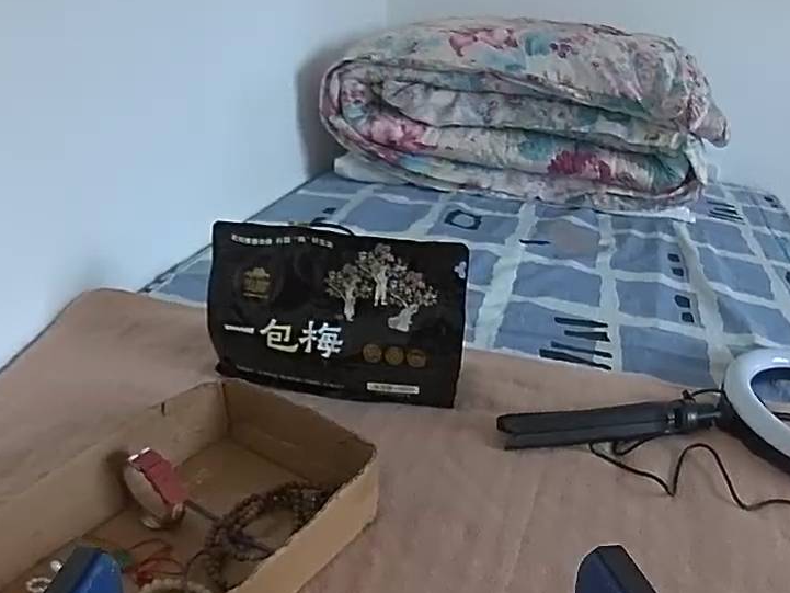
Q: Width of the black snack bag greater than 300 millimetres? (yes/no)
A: no
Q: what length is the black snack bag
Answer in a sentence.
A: It's 234 millimetres long.
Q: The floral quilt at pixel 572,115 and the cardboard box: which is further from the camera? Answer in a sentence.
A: That's the floral quilt.
